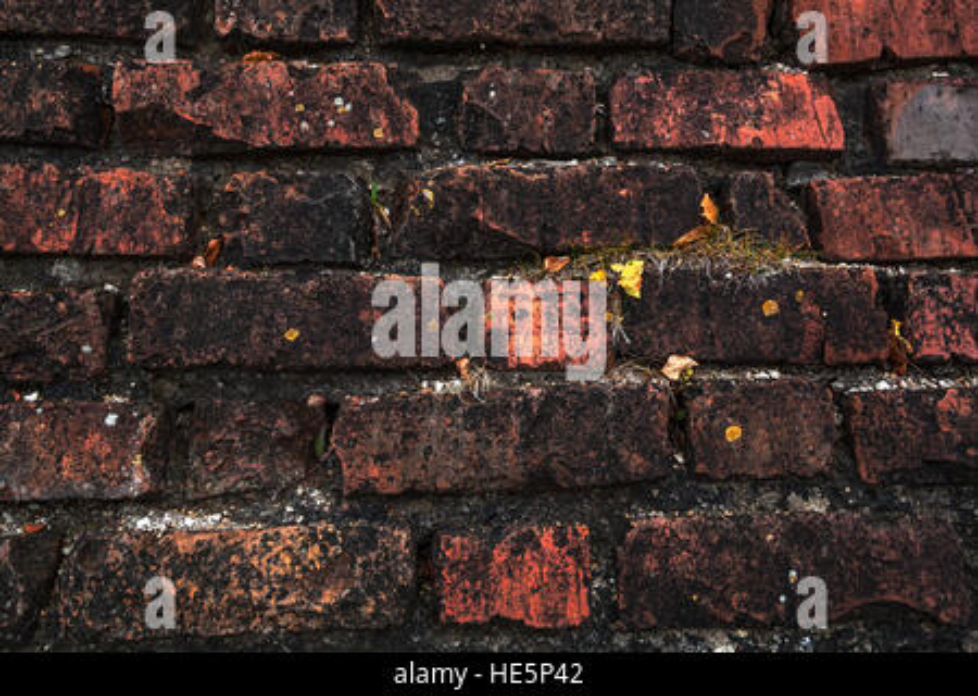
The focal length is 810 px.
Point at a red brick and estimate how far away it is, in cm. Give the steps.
Position in the image: (237, 581)
Edges: (55, 590), (411, 573)
Apparent span = √((411 - 55)² + (590 - 573)²) = 356 px
True span ≈ 25.0 cm
Depth = focal length · true span / apparent span = 810 · 25.0 / 356 = 56.9 cm
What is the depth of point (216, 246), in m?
0.61
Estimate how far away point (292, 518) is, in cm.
58.3
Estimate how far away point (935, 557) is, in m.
0.58
